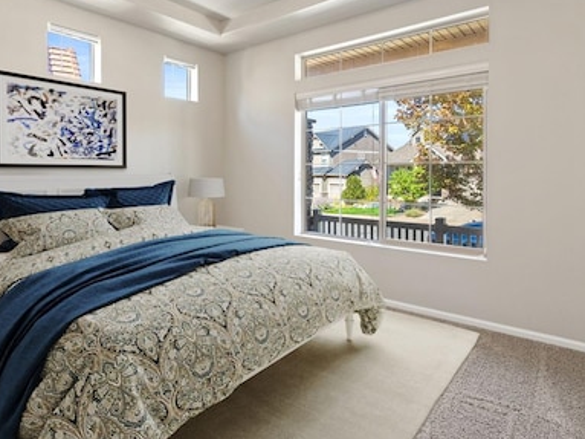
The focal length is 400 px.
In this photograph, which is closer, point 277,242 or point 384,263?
point 277,242

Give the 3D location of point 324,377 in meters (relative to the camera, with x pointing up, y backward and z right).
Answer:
(-0.92, -2.51, 0.19)

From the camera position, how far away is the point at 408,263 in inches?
144

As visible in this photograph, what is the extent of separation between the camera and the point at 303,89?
163 inches

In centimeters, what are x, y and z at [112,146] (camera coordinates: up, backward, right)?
(72, -376, -174)

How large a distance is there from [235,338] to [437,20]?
9.81 feet

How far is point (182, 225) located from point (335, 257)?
1294 mm

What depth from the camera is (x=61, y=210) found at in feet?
9.84

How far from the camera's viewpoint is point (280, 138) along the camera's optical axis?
437cm

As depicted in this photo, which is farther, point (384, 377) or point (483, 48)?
point (483, 48)

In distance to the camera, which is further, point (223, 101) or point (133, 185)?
point (223, 101)

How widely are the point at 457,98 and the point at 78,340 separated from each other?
3.19 metres

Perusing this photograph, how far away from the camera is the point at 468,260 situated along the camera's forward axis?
10.9 feet

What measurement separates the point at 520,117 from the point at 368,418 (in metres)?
2.33

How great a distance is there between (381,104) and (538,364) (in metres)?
2.38

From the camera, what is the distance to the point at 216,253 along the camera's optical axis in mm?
2264

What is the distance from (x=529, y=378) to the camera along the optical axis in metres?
2.53

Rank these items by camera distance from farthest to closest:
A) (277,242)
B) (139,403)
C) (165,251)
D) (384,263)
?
(384,263)
(277,242)
(165,251)
(139,403)

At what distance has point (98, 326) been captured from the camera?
151 cm

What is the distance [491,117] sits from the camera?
3.09 m

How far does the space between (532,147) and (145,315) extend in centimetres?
281

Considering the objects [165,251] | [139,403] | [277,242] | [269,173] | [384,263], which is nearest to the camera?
[139,403]

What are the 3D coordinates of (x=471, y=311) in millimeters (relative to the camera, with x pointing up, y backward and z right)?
(-710, -3346, 1420)
